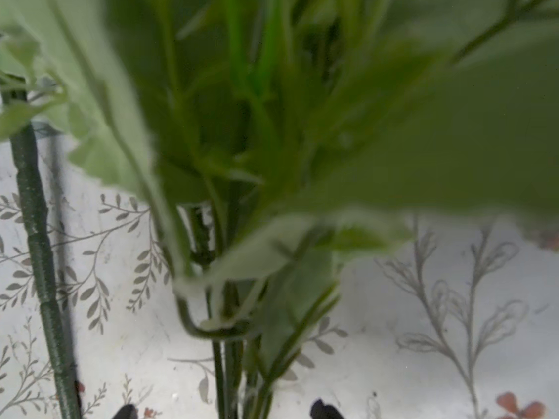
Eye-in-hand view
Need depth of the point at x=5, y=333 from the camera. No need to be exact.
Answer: 134 mm.
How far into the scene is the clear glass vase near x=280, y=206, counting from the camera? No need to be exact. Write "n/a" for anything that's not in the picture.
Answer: n/a
